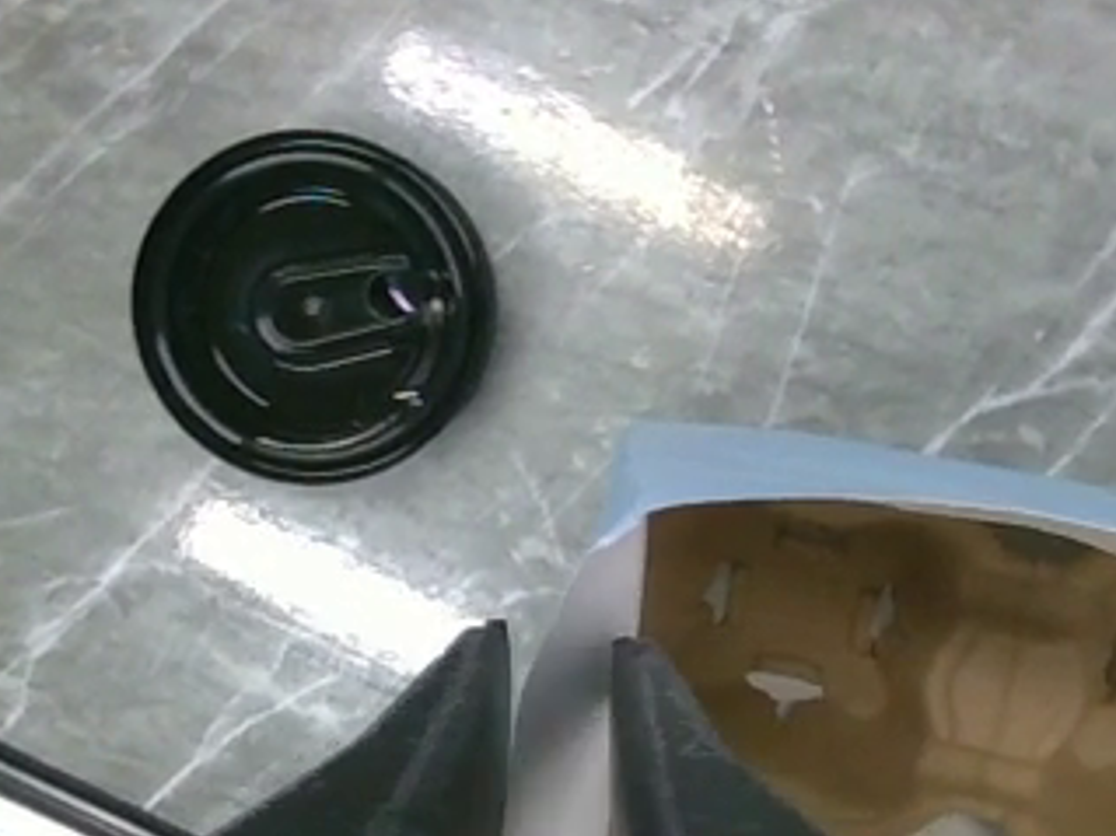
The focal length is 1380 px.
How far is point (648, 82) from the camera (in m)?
0.39
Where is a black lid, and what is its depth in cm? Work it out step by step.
Position in the image: (313, 309)
Edges: (187, 180), (437, 429)
Apparent size = sqrt((437 - 187)^2 + (429 - 180)^2) = 353 px
Physical size: about 8.8 cm
Distance from the camera = focal length * physical size / apparent size = 1380 * 8.8 / 353 = 34.4 cm
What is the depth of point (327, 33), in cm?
39.0
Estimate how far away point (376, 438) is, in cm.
36.2
